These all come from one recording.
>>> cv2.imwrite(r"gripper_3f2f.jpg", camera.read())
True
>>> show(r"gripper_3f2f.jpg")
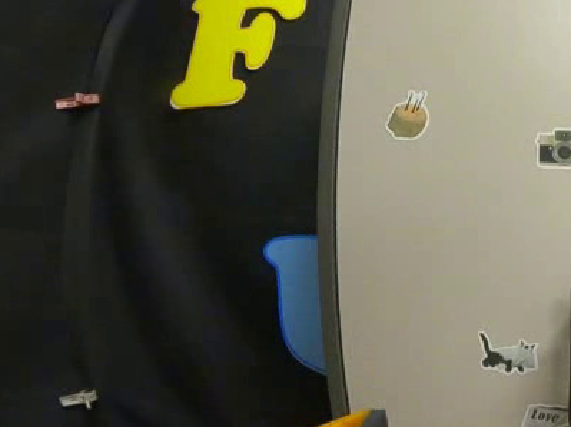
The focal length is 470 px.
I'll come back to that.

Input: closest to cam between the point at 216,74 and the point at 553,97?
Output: Of the point at 216,74 and the point at 553,97, the lower depth value goes to the point at 553,97.
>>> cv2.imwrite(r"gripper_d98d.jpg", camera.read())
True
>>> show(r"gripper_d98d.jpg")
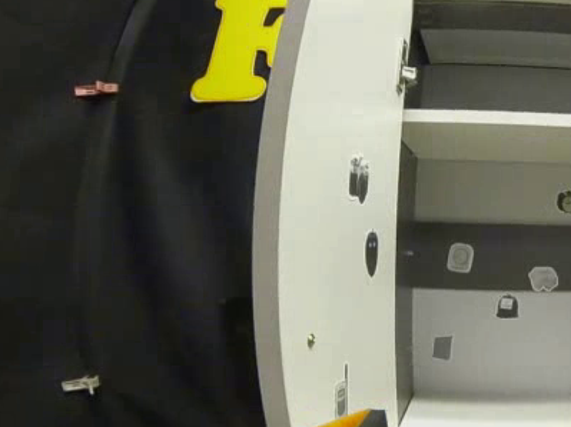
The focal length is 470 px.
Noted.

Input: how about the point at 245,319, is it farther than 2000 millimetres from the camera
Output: nope
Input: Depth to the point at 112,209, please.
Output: The camera sees the point at 112,209 at a depth of 1001 millimetres.
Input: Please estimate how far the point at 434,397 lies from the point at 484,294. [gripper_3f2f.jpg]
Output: As the crow flies, the point at 434,397 to the point at 484,294 is 125 millimetres.
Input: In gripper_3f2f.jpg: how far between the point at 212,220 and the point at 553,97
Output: Measured point to point, the point at 212,220 and the point at 553,97 are 724 millimetres apart.
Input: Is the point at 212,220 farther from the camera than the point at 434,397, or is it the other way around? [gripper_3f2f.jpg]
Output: Of the point at 212,220 and the point at 434,397, the one farther from the camera is the point at 212,220.
